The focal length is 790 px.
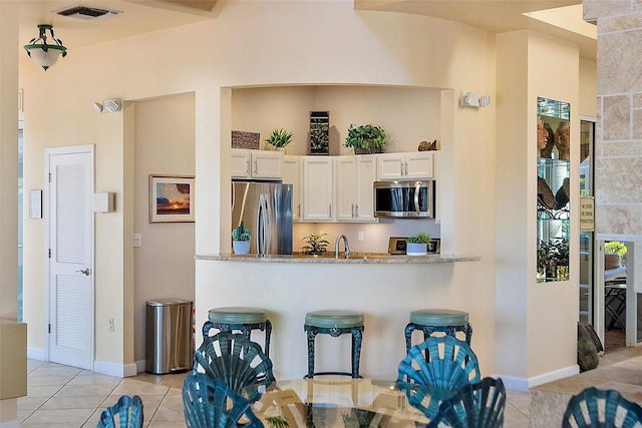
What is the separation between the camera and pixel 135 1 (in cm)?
562

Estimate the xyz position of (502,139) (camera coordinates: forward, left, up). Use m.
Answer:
(6.47, -1.49, 0.61)

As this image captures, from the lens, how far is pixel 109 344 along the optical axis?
7.04m

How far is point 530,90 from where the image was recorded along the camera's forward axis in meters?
6.36

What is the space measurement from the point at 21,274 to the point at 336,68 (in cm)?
441

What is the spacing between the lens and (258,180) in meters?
7.61

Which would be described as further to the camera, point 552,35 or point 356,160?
point 356,160

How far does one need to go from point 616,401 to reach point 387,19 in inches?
159

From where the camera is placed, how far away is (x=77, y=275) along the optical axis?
7297mm

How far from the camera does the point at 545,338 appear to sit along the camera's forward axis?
6.52 meters

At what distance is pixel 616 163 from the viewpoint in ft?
9.52

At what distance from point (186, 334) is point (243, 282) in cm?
145

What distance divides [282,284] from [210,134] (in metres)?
1.30

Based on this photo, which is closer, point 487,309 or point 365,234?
point 487,309

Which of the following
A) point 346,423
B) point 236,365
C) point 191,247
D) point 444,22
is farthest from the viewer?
point 191,247

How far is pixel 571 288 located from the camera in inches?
267

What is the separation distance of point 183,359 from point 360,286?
217 centimetres

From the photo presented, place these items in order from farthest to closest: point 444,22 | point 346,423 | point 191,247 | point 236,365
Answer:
point 191,247 → point 444,22 → point 236,365 → point 346,423

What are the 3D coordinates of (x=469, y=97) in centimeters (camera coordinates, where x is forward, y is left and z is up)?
(615, -117, 91)

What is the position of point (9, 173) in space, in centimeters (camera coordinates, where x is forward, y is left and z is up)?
(510, 202, 26)

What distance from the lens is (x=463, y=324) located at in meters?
5.61

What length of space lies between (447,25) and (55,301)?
14.6ft

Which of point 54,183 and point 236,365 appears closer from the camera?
point 236,365
